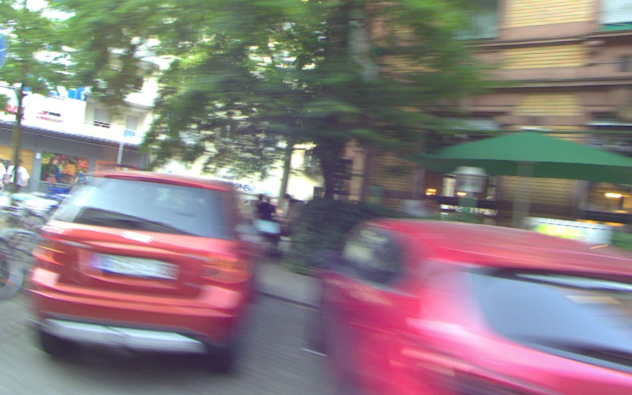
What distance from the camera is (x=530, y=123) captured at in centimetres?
1098

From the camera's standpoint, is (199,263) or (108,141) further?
(108,141)

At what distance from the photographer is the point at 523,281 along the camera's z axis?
2.17 metres

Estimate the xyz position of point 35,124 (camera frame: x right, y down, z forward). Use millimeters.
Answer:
(-16952, -4218, 27813)

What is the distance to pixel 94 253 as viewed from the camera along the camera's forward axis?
3.38 metres

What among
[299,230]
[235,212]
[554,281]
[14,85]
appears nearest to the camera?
[554,281]

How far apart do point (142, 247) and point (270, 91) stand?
3.45 metres

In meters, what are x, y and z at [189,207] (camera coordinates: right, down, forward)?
(-0.99, 0.08, 3.67)

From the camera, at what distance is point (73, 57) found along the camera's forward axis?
7.05 metres

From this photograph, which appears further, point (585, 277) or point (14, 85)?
point (14, 85)

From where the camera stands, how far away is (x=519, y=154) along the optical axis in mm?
8275

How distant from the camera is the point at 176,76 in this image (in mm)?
6477

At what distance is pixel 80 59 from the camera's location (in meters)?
7.11

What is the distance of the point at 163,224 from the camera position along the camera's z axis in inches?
147

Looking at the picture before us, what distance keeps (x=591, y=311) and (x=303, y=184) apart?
3792 cm

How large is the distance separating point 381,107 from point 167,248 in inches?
197

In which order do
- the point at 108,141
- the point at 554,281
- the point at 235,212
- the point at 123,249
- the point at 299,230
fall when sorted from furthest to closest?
the point at 108,141 > the point at 299,230 > the point at 235,212 > the point at 123,249 > the point at 554,281

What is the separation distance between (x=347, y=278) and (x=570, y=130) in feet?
28.8

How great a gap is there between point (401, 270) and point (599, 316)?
94 cm

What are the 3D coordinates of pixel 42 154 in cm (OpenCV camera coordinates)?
(-1665, -255, 2807)

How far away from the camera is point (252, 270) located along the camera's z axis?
4015 millimetres

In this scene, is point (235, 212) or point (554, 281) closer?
point (554, 281)

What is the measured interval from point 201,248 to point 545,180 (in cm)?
931
